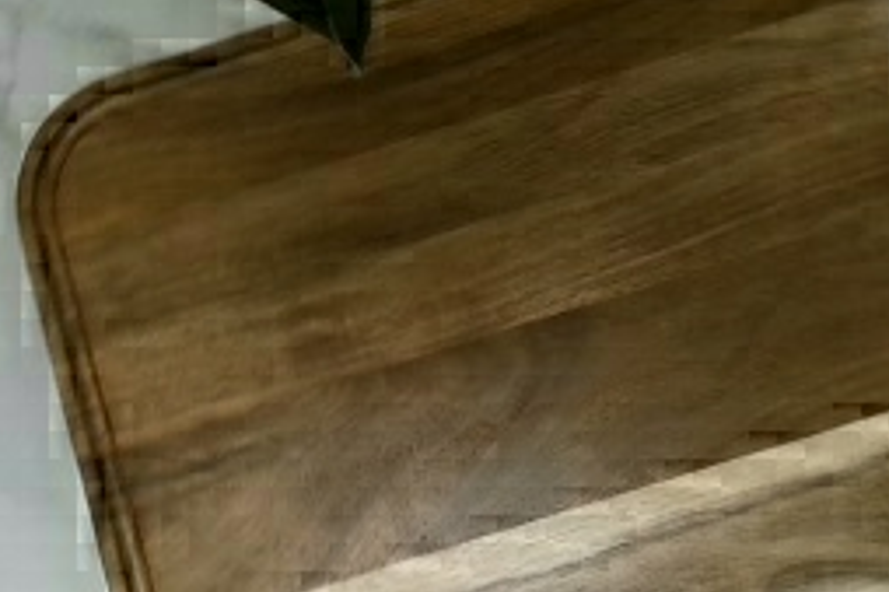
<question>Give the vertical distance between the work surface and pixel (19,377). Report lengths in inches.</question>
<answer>0.0</answer>
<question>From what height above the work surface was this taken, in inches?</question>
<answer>17.1</answer>
